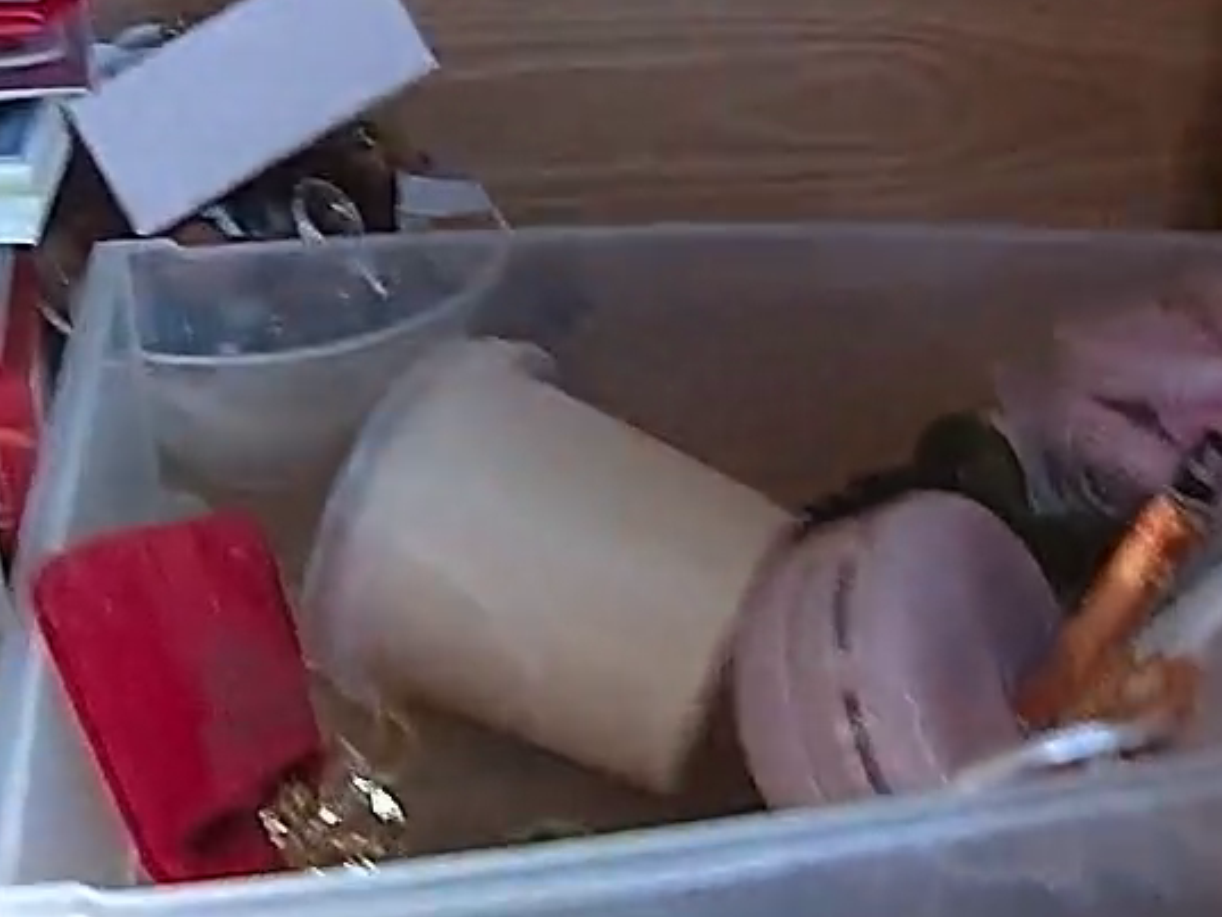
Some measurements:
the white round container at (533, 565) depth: 21.4 cm
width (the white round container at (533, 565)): 6.5 cm
